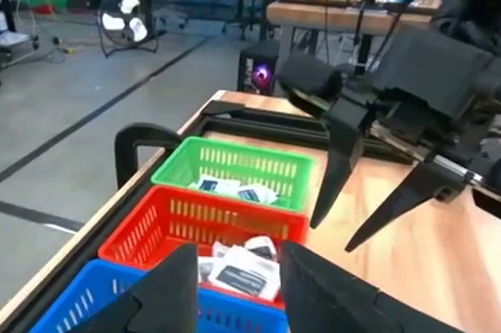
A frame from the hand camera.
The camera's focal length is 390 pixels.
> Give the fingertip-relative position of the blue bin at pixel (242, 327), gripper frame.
15 mm right / 126 mm down / 130 mm forward
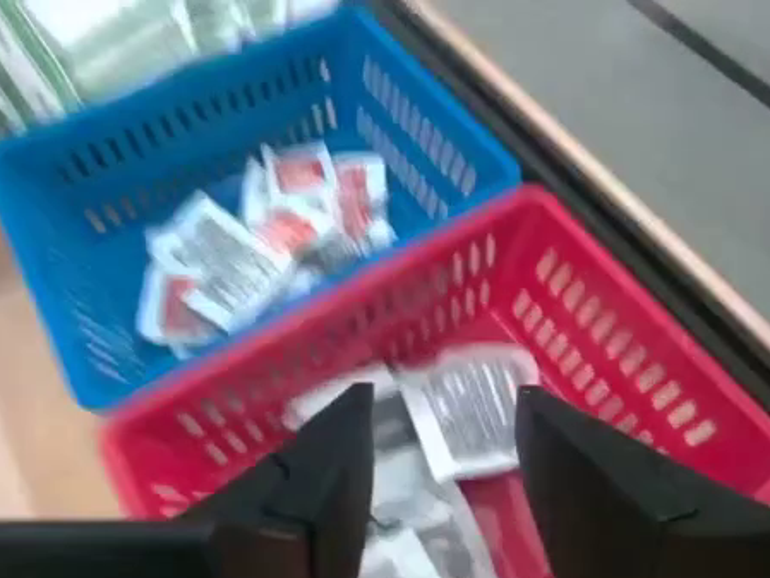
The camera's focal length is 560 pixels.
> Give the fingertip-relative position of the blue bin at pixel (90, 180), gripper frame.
128 mm left / 28 mm up / 121 mm forward
